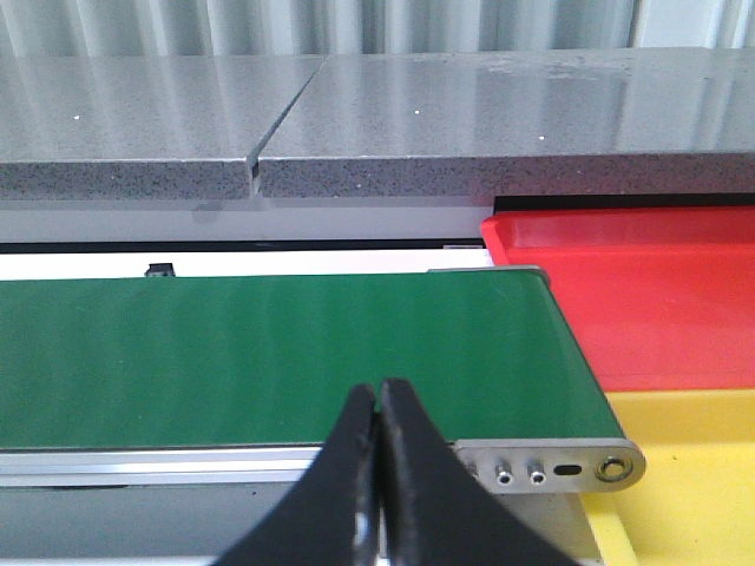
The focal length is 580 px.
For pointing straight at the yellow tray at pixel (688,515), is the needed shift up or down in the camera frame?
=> Down
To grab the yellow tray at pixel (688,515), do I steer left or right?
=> Right
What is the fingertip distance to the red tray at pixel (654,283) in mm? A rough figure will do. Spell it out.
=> Four hundred forty-seven millimetres
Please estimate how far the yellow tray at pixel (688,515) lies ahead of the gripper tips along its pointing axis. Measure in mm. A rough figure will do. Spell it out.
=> One hundred thirty-six millimetres
